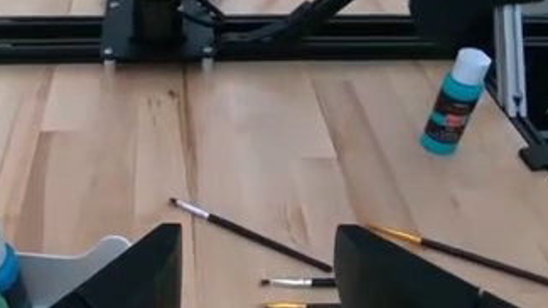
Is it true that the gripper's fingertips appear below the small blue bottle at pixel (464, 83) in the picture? Yes.
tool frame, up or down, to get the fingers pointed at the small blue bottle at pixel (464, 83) It's down.
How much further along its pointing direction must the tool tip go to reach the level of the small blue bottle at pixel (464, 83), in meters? Something like 0.362 m.
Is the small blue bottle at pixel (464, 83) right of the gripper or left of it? Right, I think.
